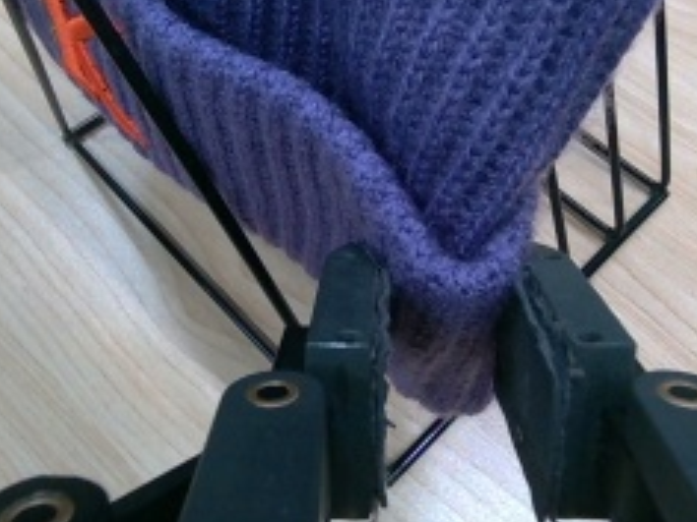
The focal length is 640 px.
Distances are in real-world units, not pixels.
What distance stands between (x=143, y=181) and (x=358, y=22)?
0.669 ft

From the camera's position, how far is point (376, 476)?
0.072 m

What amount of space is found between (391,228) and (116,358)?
0.181m

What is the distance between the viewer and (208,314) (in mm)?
237

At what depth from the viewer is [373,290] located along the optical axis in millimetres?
78

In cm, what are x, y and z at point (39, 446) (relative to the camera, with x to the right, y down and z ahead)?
(-10.2, 6.2, 21.9)

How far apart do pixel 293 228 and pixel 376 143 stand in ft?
0.089

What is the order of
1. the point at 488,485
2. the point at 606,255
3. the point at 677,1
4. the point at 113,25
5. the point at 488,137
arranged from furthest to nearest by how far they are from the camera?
the point at 677,1
the point at 606,255
the point at 488,485
the point at 113,25
the point at 488,137

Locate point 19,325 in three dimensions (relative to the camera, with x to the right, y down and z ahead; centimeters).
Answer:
(-11.8, 2.3, 23.9)

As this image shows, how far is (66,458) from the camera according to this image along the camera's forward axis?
0.217m

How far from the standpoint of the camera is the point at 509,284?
0.079m

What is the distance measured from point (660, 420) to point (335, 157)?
47 millimetres

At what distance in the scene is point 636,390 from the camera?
0.214 feet

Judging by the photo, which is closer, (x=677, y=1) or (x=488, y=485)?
(x=488, y=485)

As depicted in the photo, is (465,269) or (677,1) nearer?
(465,269)

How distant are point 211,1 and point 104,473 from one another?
172 millimetres

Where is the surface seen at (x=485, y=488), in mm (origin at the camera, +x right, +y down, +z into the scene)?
(45, 74, 206)

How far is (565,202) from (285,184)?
0.181 metres

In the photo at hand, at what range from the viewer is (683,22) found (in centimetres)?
29.3

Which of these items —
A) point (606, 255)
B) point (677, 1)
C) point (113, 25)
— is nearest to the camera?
point (113, 25)

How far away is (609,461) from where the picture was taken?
2.67 inches

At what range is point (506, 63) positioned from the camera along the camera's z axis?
0.070 m

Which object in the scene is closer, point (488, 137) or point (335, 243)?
point (488, 137)
